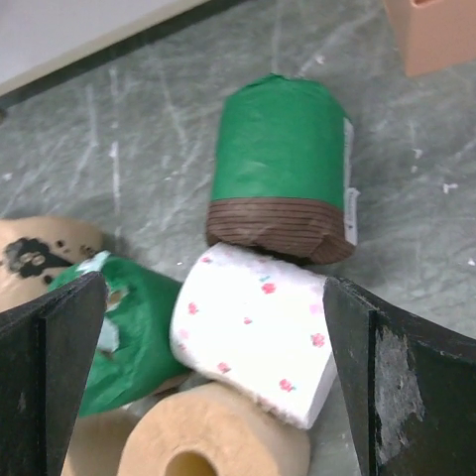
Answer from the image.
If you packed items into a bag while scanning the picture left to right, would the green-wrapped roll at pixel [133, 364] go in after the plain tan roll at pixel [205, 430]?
no

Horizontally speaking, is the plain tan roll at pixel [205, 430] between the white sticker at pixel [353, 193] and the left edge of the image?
yes

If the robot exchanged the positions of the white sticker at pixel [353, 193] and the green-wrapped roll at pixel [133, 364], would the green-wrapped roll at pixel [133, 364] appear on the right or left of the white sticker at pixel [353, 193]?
right

